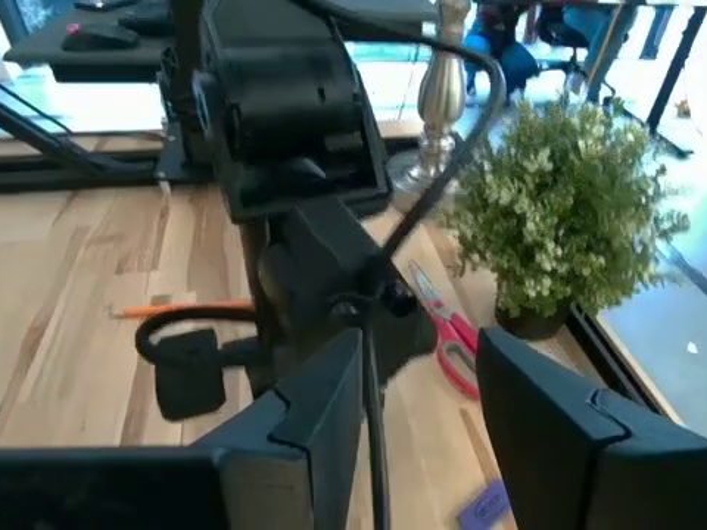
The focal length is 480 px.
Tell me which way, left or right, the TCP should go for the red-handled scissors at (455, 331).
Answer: Right
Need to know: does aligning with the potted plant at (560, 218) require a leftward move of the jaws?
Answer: No
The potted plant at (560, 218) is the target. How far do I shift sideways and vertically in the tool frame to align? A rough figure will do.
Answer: Right: 12 centimetres, then down: 3 centimetres
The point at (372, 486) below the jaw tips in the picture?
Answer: Yes
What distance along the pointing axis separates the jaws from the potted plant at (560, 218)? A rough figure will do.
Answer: 23 centimetres
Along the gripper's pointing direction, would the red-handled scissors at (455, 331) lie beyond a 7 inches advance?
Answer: Yes
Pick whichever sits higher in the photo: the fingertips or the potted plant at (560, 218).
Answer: The potted plant at (560, 218)
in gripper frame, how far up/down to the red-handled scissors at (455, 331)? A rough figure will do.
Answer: Down: 17 centimetres
